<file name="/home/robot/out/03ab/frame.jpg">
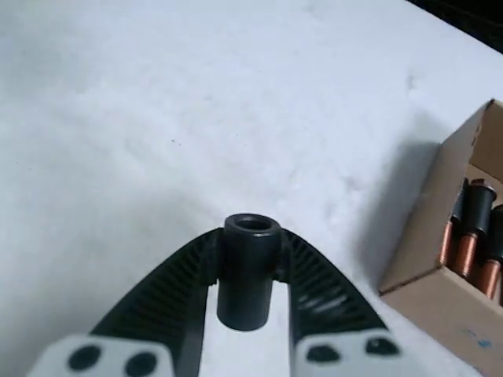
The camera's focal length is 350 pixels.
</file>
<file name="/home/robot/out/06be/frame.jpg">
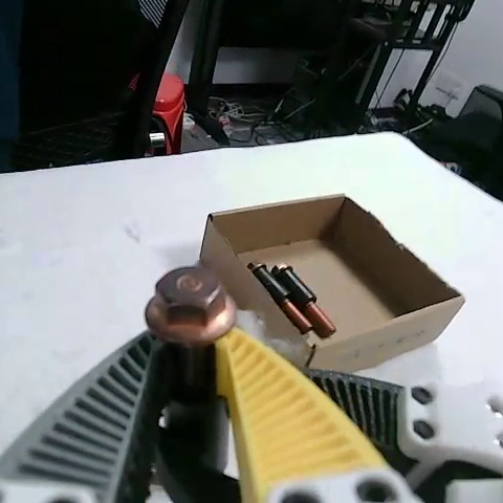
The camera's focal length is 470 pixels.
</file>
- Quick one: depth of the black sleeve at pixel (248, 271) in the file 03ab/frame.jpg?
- about 12.0 cm
